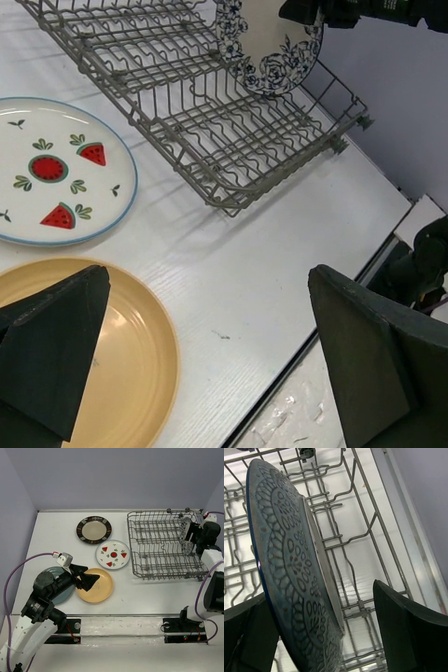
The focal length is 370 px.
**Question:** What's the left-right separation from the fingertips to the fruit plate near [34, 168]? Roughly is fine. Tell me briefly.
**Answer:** Estimate: 21 centimetres left.

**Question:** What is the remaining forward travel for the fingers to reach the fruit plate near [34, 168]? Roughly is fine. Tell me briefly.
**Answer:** Close to 23 centimetres.

